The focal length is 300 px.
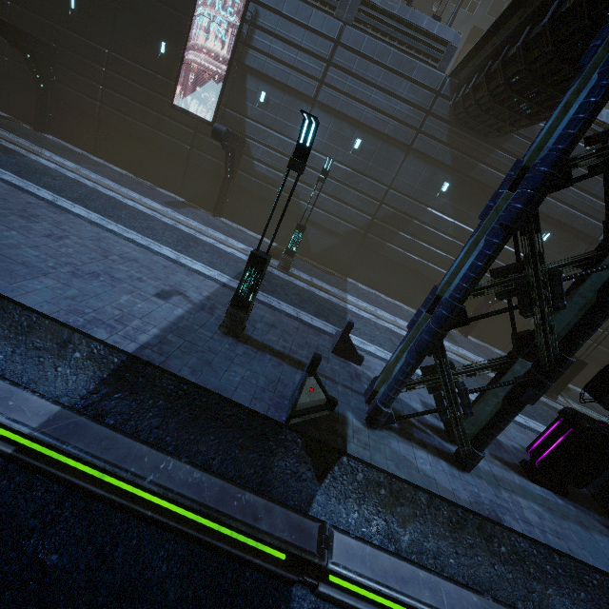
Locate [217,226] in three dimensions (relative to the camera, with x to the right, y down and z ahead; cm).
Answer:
(-501, -446, 1753)

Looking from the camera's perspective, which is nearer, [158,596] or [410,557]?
[158,596]

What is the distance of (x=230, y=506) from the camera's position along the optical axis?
4.95 meters

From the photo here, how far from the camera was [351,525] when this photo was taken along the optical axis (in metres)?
6.13

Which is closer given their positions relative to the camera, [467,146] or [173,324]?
[173,324]

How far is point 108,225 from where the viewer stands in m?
11.4

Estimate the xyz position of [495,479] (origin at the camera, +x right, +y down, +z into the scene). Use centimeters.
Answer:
(499, 457, 797)

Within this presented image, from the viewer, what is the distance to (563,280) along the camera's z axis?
233 inches

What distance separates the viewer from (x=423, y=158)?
17.4m

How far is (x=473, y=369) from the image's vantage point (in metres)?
7.84

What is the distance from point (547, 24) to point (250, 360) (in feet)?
38.9

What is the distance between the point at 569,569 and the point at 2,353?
1283 centimetres

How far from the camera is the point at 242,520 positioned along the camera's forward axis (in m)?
4.83

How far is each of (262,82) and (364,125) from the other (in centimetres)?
628

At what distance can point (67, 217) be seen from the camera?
10570 millimetres

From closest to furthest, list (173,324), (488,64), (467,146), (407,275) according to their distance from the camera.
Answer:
(173,324)
(488,64)
(467,146)
(407,275)

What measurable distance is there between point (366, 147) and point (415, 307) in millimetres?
10427

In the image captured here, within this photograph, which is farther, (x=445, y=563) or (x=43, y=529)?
(x=445, y=563)

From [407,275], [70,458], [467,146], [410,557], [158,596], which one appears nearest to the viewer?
[158,596]

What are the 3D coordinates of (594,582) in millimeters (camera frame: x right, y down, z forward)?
(6408, 6156, 6734)

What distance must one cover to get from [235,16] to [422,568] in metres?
23.6

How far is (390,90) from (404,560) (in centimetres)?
1960

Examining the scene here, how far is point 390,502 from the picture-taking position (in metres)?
6.52
